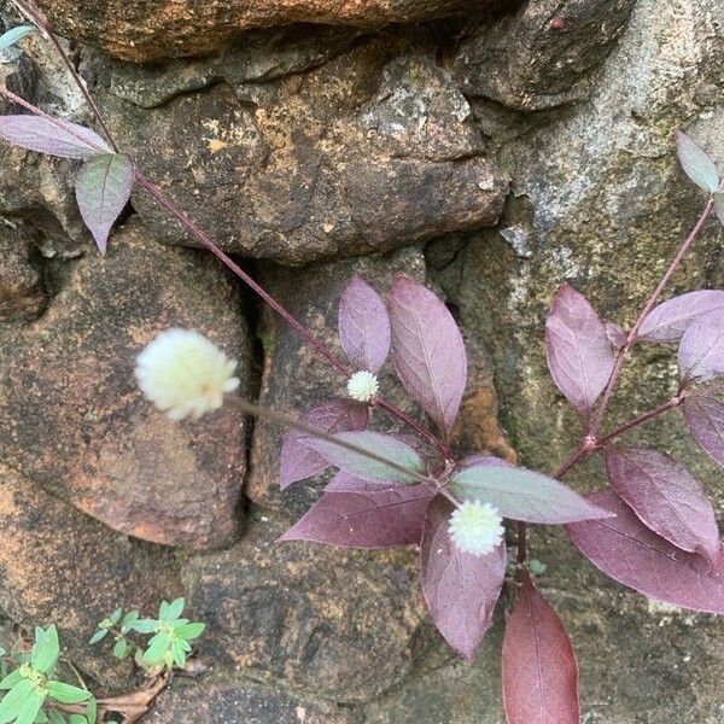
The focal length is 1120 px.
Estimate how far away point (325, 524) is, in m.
0.550
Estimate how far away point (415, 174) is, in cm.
59.7
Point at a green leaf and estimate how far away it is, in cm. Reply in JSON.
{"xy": [367, 462], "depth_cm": 47.7}
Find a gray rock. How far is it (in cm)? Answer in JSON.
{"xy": [316, 157], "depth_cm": 59.7}
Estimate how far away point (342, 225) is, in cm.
60.9
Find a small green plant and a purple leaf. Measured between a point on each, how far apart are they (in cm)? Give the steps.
Small green plant: pixel (161, 641), depth: about 60.7 cm
Purple leaf: pixel (457, 582), depth: about 52.6 cm
Offset in the image plane: about 16.1 cm
Depth offset = 60.7 - 52.6 = 8.1 cm
Distance = sqrt(offset in the image plane^2 + depth offset^2) = sqrt(16.1^2 + 8.1^2) = 18.0 cm
